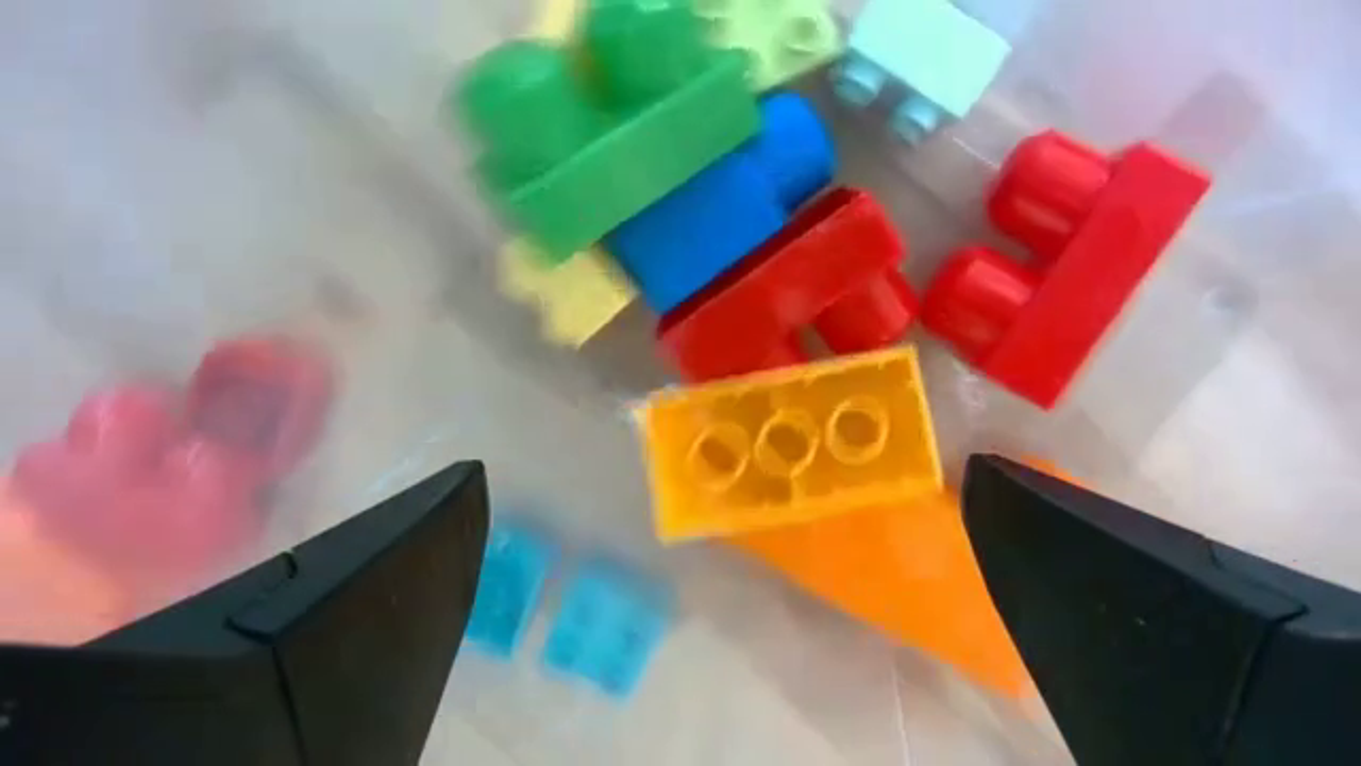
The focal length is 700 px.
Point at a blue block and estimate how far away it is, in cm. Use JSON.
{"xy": [724, 192], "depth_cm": 16.6}
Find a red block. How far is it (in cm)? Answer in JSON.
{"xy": [792, 277], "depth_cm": 16.6}
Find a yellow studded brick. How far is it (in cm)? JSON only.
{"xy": [787, 460], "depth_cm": 15.5}
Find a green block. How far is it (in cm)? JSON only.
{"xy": [607, 118], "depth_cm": 15.3}
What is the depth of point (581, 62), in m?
0.153
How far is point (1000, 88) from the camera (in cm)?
18.7
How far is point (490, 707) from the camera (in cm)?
24.3
